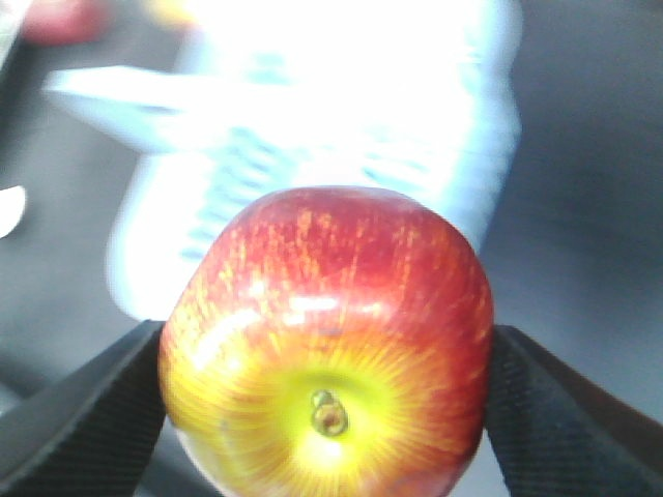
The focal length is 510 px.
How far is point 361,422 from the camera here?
4.19 inches

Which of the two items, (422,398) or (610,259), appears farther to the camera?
(610,259)

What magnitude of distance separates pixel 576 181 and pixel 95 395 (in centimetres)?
39.8

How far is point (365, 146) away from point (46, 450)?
31.8 cm

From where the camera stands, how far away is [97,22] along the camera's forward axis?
748 mm

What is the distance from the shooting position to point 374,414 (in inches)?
4.15

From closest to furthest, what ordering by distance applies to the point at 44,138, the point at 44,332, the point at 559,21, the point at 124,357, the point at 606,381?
the point at 124,357
the point at 606,381
the point at 559,21
the point at 44,332
the point at 44,138

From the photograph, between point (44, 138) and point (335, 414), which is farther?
point (44, 138)

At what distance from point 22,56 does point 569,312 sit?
0.798m

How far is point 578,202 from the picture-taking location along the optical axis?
0.400m

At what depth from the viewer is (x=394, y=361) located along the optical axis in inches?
4.03

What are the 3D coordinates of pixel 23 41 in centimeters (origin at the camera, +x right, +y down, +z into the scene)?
(-43.5, -26.5, 71.8)

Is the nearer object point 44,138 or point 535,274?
point 535,274

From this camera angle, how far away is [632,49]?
421mm

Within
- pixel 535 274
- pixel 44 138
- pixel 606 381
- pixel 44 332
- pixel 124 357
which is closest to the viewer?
pixel 124 357

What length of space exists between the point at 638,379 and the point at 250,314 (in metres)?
0.331

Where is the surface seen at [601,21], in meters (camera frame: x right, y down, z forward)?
(0.224, -0.180, 0.442)

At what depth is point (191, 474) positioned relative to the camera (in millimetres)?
458

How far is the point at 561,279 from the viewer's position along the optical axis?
38.6cm

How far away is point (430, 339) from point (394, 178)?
255mm

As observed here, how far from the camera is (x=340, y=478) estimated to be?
0.347ft

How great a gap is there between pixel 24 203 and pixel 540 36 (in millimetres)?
708

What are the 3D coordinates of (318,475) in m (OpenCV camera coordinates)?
(-0.004, 0.050, 0.107)
